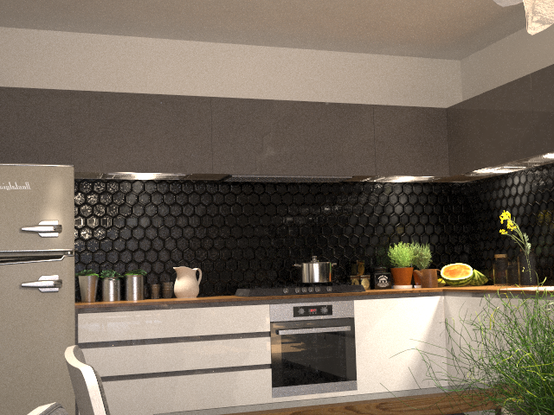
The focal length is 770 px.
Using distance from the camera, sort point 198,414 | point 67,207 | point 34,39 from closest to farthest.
1. point 198,414
2. point 67,207
3. point 34,39

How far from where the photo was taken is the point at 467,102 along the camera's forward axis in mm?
5475

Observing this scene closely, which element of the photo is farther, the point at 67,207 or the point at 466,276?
the point at 466,276

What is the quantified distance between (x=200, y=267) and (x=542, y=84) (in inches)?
102

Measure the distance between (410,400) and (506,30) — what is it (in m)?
4.20

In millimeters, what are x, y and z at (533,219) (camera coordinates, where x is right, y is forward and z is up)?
(1793, 5286, -82)

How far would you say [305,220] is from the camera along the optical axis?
18.7 ft

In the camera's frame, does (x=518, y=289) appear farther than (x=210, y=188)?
No

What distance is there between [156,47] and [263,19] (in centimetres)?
85

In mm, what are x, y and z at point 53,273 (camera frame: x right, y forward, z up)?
(-1279, 4449, -379)

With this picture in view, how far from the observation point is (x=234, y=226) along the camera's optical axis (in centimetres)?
551

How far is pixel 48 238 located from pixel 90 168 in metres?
0.64

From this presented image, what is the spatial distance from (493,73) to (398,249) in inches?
60.1

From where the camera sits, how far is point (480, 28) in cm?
541

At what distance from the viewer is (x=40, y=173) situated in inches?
176

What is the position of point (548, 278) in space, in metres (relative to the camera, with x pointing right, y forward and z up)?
(1.84, 5.14, -0.48)

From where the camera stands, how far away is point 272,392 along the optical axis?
16.0ft

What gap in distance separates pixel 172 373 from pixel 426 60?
3.20 metres

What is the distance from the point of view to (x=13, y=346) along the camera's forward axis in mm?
4342

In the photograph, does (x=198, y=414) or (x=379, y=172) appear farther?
(x=379, y=172)

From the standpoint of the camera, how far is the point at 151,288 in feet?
17.1

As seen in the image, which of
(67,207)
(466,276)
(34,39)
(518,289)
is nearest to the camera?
(67,207)

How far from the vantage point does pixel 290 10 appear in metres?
4.95
